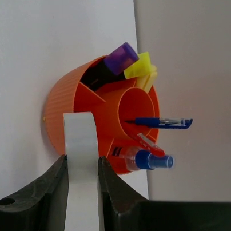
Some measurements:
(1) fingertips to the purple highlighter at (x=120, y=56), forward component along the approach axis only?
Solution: 14.5 cm.
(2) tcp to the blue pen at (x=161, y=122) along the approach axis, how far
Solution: 9.6 cm.
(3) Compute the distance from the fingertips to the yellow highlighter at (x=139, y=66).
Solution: 16.8 cm.
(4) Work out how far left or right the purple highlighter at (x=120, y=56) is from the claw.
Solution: Right 3.7 cm.
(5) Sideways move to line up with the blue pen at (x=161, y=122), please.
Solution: Right 8.6 cm.
